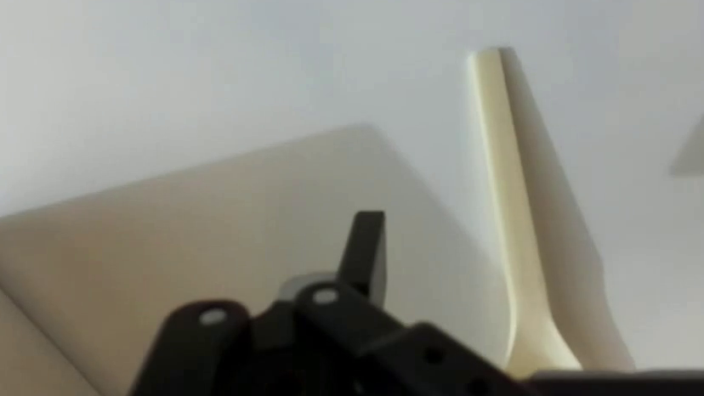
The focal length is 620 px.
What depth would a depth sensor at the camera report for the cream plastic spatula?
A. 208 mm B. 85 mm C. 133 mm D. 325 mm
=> A
